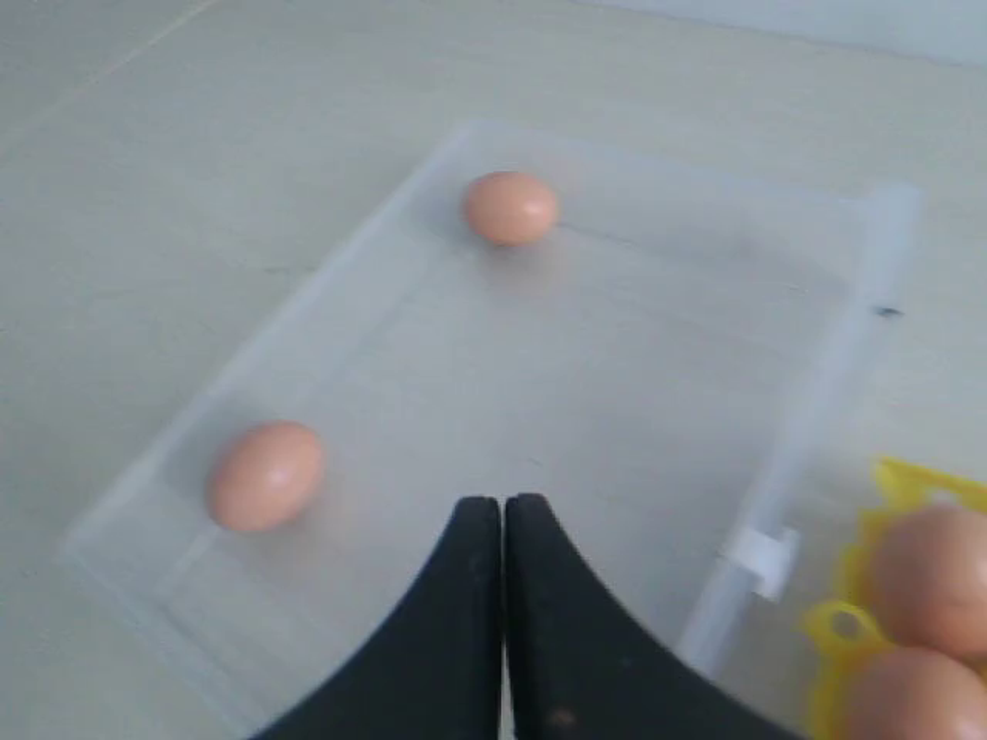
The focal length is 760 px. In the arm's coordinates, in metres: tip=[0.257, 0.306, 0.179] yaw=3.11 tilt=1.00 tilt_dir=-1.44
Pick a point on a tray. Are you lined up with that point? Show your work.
Tray: pixel (915, 487)
Spot straight below the gripper: below the image
Offset right in the image: about 0.125 m
Offset up in the image: about 0.085 m
Image right, in the arm's axes = (cos(yaw), sin(yaw)) = (cos(3.11), sin(3.11)) = (-1.000, 0.032)
Image up, in the arm's axes = (-sin(yaw), cos(yaw)) = (-0.032, -1.000)
Move = offset right * image right + offset up * image up = 0.125 * (-1.000, 0.032) + 0.085 * (-0.032, -1.000) = (-0.128, -0.081) m
Goal = tip + move = (0.257, 0.306) + (-0.128, -0.081) = (0.129, 0.225) m
Length of the move = sqrt((-0.128)^2 + (-0.081)^2) = 0.151 m
Lined up (within 0.02 m)? 0.151 >= 0.02, so no
